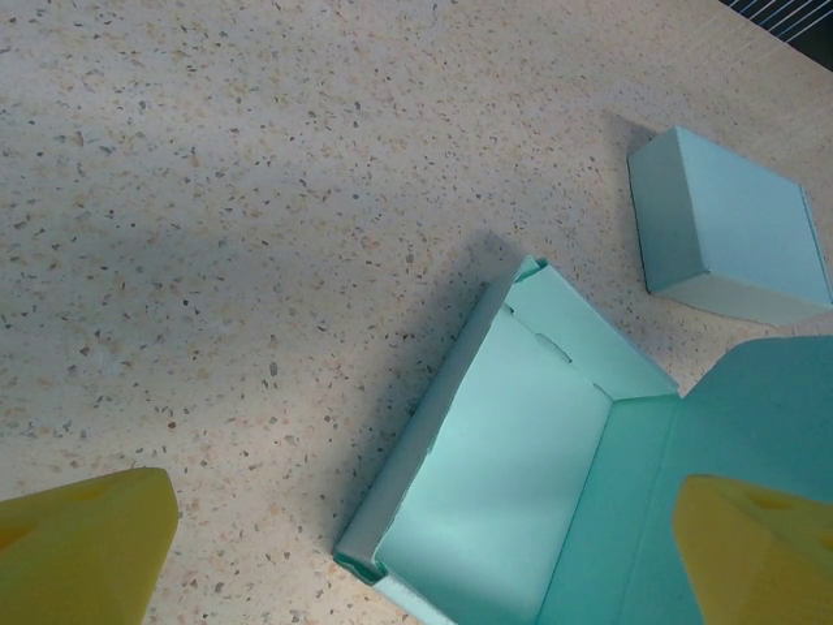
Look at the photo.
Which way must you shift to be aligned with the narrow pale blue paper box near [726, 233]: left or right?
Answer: Right.
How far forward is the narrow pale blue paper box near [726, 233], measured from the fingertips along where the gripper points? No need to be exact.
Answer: Around 241 mm.
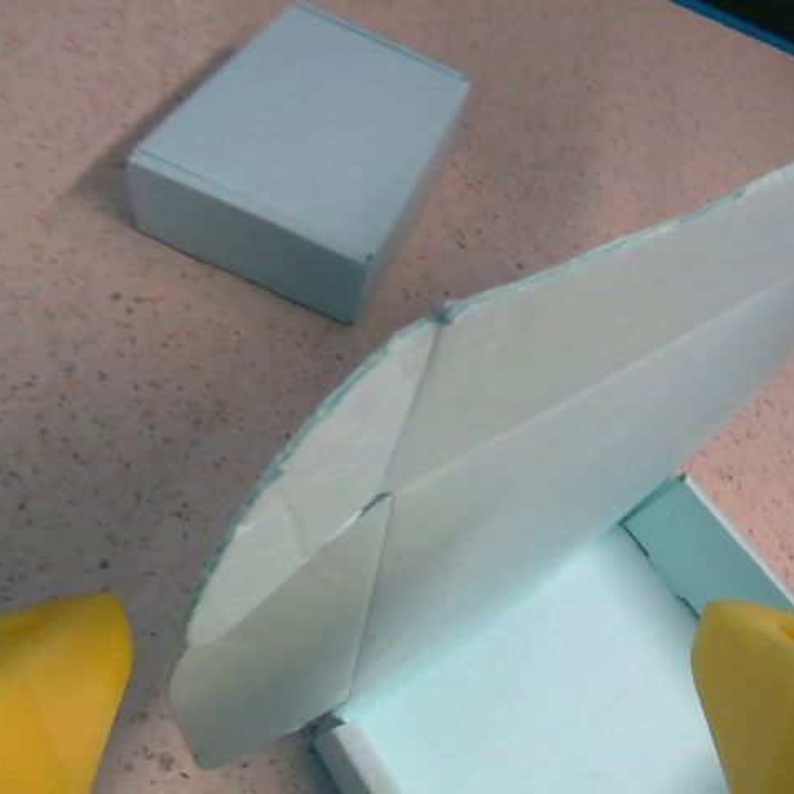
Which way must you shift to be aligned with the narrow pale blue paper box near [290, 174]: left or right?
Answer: Left.
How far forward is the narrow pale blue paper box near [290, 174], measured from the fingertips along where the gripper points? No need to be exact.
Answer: Around 207 mm.
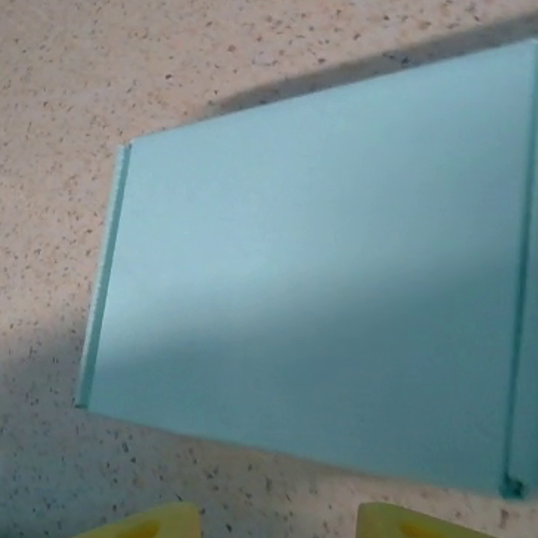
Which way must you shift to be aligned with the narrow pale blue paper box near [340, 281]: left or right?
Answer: Right.
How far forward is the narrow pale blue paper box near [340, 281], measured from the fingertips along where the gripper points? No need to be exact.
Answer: Around 67 mm.
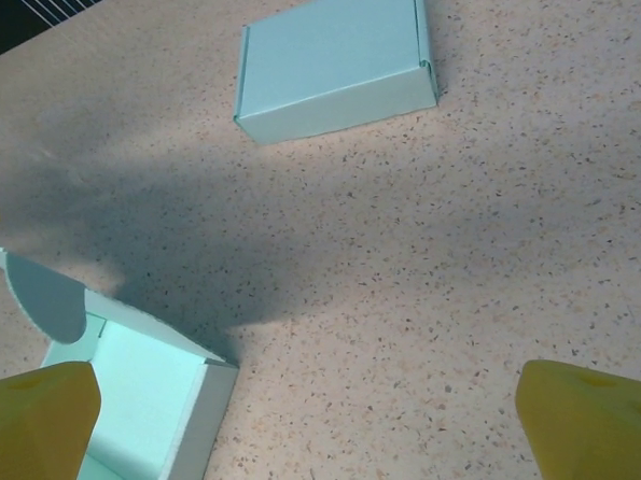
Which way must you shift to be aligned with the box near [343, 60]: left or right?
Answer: Right.
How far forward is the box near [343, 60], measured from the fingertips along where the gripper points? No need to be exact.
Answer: Around 259 mm.
